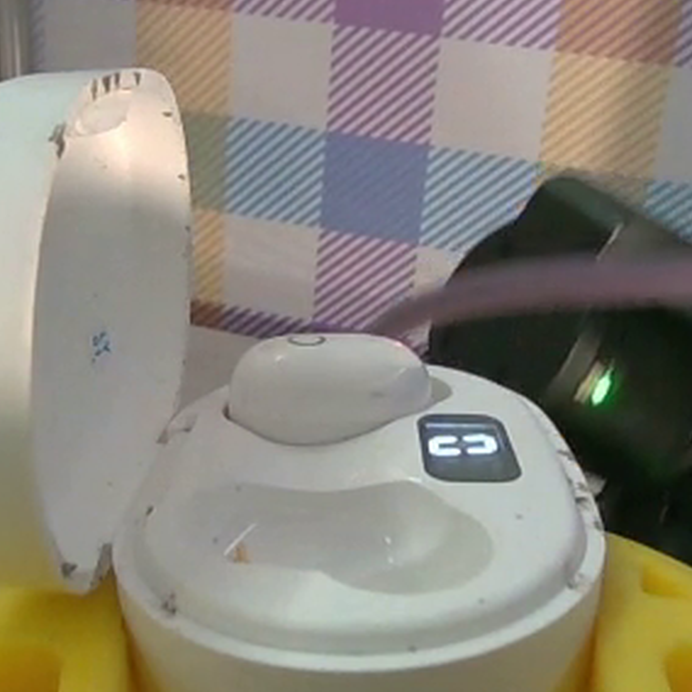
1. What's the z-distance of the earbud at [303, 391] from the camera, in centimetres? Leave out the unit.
8.8
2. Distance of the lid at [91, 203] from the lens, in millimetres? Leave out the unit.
77
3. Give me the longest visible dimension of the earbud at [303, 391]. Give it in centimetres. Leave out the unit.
1.9
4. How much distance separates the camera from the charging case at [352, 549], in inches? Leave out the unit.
2.7
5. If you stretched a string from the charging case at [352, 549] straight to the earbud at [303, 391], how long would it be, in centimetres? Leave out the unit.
2.2
